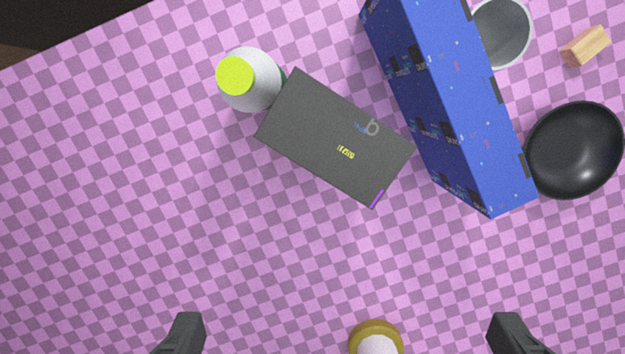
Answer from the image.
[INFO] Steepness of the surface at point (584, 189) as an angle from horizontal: 62°
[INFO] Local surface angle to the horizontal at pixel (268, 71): 64°
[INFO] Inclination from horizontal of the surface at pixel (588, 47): 0°
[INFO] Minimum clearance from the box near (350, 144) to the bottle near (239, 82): 9 mm
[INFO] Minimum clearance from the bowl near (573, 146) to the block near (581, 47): 44 mm
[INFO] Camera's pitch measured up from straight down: 13°
